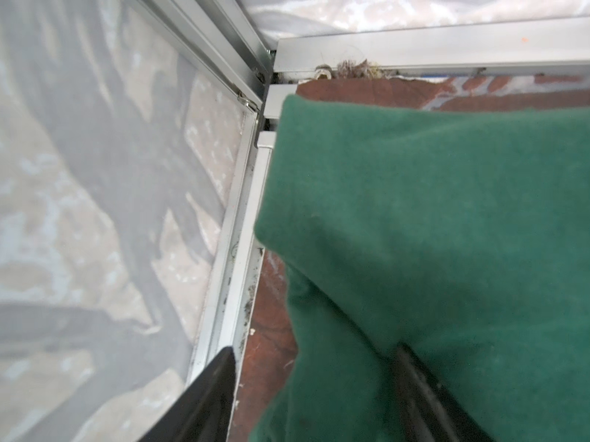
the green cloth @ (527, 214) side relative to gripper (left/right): Right
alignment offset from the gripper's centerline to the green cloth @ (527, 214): Right by 0.068 m and up by 0.054 m
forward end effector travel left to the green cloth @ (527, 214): 0.009 m
